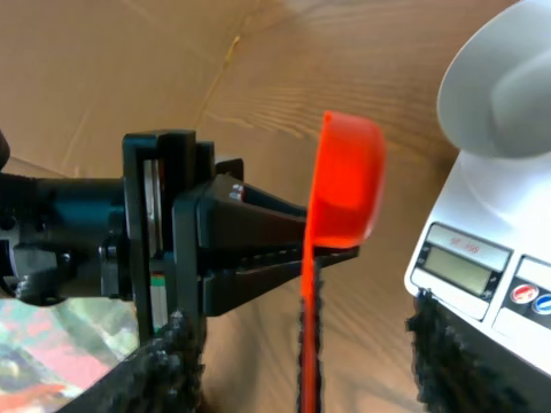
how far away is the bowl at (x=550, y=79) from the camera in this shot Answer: About 24.6 cm.
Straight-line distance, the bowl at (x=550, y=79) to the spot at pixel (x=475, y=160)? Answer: About 7.1 cm.
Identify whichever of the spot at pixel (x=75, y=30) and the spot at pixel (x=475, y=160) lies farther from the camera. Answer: The spot at pixel (x=75, y=30).
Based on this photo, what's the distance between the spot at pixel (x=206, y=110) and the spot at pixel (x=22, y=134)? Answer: About 37.5 cm.
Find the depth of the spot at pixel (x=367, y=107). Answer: About 44.8 cm.
